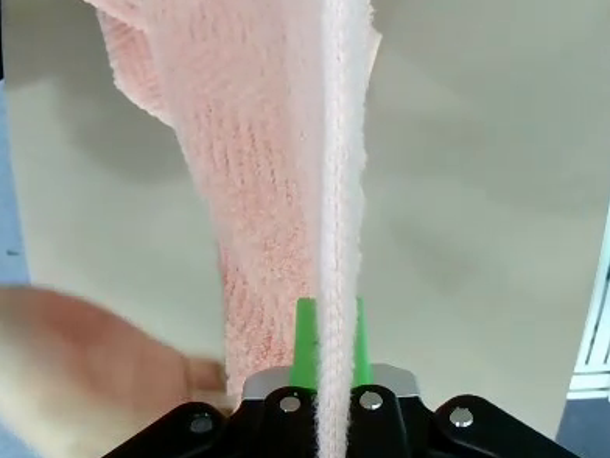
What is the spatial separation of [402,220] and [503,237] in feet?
0.322

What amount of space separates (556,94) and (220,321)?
39.2 cm

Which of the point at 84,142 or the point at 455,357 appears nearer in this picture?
the point at 84,142

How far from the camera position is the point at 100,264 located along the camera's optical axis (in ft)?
1.845

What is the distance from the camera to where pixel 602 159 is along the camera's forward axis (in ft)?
1.541

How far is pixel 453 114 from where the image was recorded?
47.2 centimetres

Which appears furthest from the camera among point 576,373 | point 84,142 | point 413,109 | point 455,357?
point 576,373

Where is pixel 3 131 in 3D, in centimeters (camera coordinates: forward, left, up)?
(146.4, 87.6, 26.4)

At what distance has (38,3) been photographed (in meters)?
0.471

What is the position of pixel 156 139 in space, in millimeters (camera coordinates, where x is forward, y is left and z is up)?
(507, 138, 81)

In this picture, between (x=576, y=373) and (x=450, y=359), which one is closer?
(x=450, y=359)

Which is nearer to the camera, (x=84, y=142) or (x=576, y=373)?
(x=84, y=142)

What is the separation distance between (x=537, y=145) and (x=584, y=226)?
96mm

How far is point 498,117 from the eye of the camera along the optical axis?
0.468 meters

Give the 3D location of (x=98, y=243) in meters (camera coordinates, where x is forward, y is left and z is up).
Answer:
(0.554, 0.211, -0.018)

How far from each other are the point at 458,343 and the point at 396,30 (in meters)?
0.312

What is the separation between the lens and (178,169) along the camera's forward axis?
1.688 feet

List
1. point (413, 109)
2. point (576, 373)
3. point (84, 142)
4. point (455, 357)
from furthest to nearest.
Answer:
point (576, 373), point (455, 357), point (84, 142), point (413, 109)

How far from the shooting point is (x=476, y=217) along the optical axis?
0.503 meters

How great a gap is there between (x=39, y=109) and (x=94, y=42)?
0.300ft

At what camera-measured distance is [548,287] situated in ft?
1.712

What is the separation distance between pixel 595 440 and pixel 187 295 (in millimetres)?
1915

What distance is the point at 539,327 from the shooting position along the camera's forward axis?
53.9 cm
